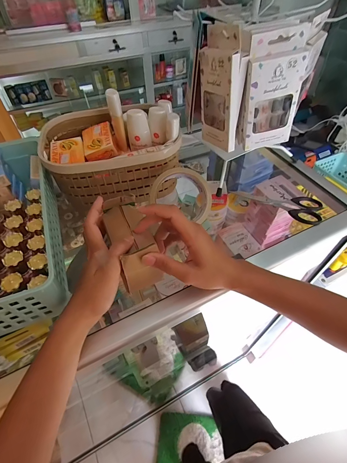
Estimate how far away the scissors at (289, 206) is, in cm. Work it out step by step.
Opposite edges: (229, 192), (321, 219)
Physical span parallel to the image plane ≈ 16.9 cm
Apparent span = √((321 − 229)² + (219 − 192)²) = 96 px
Focal length ≈ 250 px
Depth = focal length × physical span / apparent span = 250 × 16.9 / 96 = 44.0 cm
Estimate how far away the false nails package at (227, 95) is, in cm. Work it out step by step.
Opposite edges: (229, 24), (210, 144)
Physical span parallel to the image plane ≈ 16.5 cm
Apparent span = √((229 − 210)² + (144 − 24)²) = 121 px
Depth = focal length × physical span / apparent span = 250 × 16.5 / 121 = 34.1 cm
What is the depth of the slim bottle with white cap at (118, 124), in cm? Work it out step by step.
Opposite edges: (110, 88), (123, 152)
Physical span parallel to the image plane ≈ 10.7 cm
Apparent span = √((123 − 110)² + (152 − 88)²) = 65 px
Depth = focal length × physical span / apparent span = 250 × 10.7 / 65 = 41.2 cm
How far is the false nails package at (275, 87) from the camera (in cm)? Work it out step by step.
Opposite edges: (289, 26), (255, 149)
Physical span parallel to the image plane ≈ 16.9 cm
Apparent span = √((289 − 255)² + (149 − 26)²) = 128 px
Depth = focal length × physical span / apparent span = 250 × 16.9 / 128 = 33.0 cm
